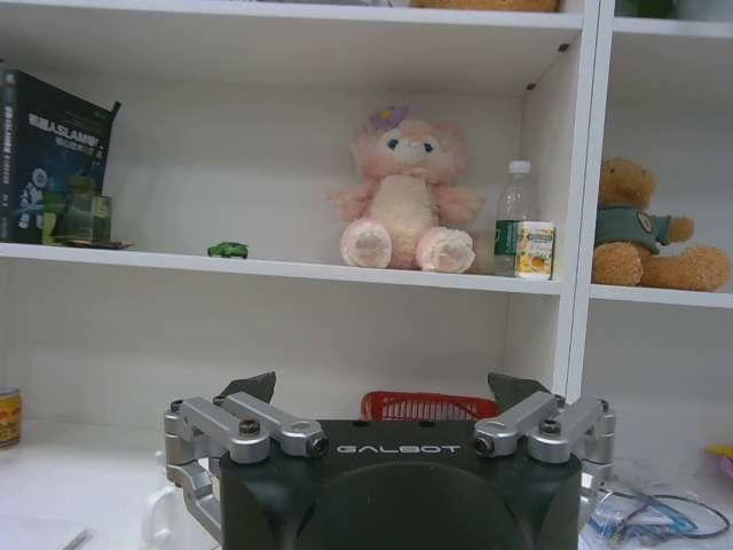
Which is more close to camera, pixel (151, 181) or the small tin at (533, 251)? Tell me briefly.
Looks like the small tin at (533, 251).
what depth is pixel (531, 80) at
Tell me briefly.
740 mm from the camera.
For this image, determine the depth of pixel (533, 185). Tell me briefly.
Close to 703 mm.
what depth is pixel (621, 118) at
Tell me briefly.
806 mm or so.
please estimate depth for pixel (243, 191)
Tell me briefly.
Close to 844 mm.
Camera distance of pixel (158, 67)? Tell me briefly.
Around 780 mm.
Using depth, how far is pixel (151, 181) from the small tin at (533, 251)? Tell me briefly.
Close to 696 mm.
